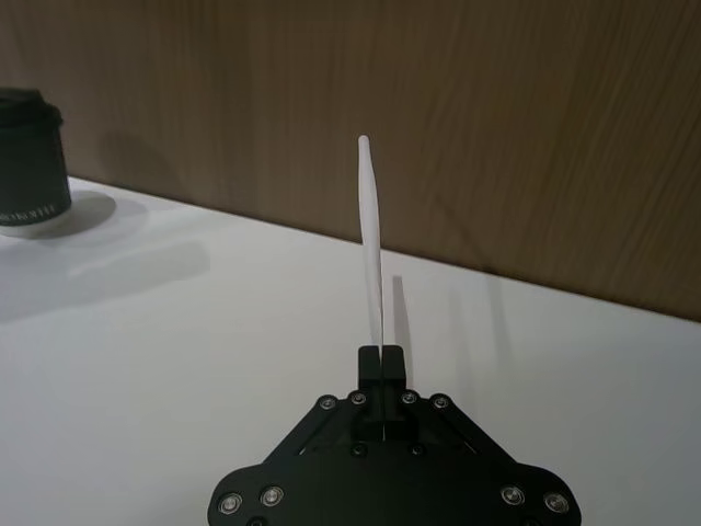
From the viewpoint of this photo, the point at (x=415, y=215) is 38 centimetres away.
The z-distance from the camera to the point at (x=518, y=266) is 39 centimetres.
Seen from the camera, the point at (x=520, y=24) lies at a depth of 28 centimetres.
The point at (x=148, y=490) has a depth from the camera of 22 centimetres.
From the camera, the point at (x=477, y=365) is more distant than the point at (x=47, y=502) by 10 centimetres.
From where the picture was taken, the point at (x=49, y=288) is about 32 centimetres away.
